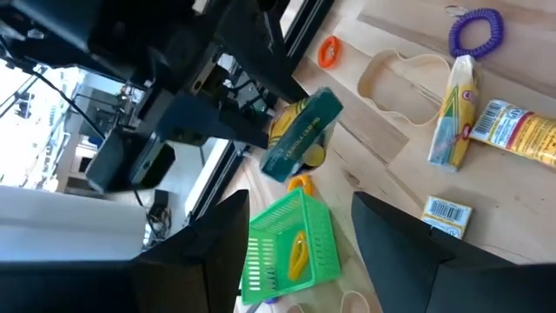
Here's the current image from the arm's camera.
Input: If I nudge the gripper to the left, will it move away from the yellow crayon pack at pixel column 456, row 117?
Output: Yes
Input: Toward the green basket at pixel column 292, row 222: must the purple coil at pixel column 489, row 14 shift left or right in the frame?
Output: Left
Input: Would carrying the yellow crayon pack to the green basket at pixel column 292, row 222 move it farther from the camera or closer to the camera?
Output: Farther
Input: If the goal is to widen the gap to the green basket at pixel column 292, row 222, should the gripper travel up or down in the image?
Output: Up
Input: Moving 100 mm along the pointing direction, do the gripper's fingertips overshoot the purple coil?
Output: No
Input: The green basket at pixel column 292, row 222 doesn't move. Which direction in the frame, up or down, does the yellow crayon pack have to travel to reach it?
Output: Down
Input: To head to the purple coil, should the green basket at pixel column 292, row 222 move down or up in the image?
Output: Up
